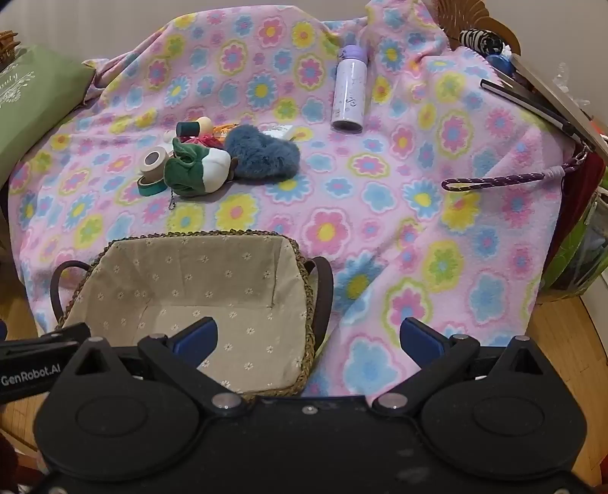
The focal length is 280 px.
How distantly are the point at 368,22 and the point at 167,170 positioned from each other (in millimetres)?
492

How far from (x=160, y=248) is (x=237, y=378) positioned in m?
0.171

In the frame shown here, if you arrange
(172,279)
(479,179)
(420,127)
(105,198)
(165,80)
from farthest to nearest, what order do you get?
(165,80) > (420,127) > (105,198) > (172,279) > (479,179)

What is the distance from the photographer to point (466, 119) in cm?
30.1

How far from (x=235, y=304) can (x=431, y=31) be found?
23.73 inches

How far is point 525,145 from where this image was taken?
216 mm

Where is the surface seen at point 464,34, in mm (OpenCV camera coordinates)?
(282, -400, 350)

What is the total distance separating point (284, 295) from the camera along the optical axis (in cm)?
28.3

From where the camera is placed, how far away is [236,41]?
1.498ft

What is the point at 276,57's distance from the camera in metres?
0.480

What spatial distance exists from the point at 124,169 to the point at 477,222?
0.540 metres

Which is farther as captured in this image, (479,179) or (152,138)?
(152,138)

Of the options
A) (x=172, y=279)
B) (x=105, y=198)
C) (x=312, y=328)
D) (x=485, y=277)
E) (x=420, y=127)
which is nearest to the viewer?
(x=312, y=328)

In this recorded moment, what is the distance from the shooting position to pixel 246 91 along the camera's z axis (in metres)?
0.506

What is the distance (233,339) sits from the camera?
302 mm

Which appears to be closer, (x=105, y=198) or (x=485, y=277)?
(x=485, y=277)

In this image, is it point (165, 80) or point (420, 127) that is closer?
point (420, 127)

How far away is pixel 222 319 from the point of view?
12.60 inches

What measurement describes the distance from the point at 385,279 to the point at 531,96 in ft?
1.201

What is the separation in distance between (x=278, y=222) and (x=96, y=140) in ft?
1.544

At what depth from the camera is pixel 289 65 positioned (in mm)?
491

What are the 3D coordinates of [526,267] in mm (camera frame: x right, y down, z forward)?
(225, 17, 236)

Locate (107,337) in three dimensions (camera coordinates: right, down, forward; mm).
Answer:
(-220, 92, 238)
